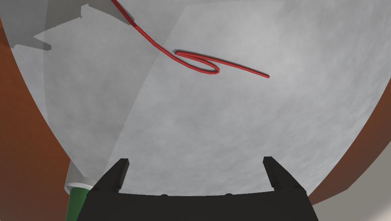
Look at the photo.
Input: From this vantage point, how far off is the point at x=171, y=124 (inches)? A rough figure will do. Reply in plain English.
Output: 12 inches or so.
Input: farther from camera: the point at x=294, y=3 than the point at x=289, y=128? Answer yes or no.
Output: no
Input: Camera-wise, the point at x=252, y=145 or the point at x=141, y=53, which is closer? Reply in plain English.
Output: That's the point at x=141, y=53.
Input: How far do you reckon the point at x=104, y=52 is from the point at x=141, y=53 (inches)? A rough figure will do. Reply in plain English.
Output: approx 2 inches
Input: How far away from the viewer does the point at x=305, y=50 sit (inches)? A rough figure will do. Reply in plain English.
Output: 10 inches from the camera.
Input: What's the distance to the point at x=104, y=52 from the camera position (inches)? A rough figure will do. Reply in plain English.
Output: That's 8 inches.
